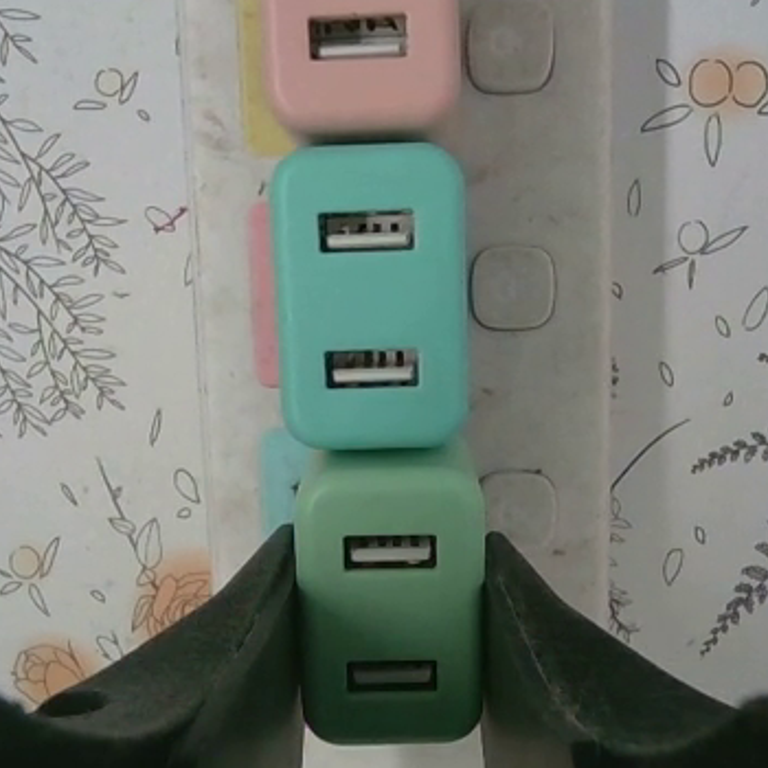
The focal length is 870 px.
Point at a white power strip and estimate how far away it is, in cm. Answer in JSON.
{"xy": [529, 139], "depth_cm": 15.4}
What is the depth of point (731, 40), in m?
0.177
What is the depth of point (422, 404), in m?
0.116
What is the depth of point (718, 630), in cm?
19.8
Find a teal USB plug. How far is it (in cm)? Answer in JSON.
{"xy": [365, 216], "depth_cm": 11.3}
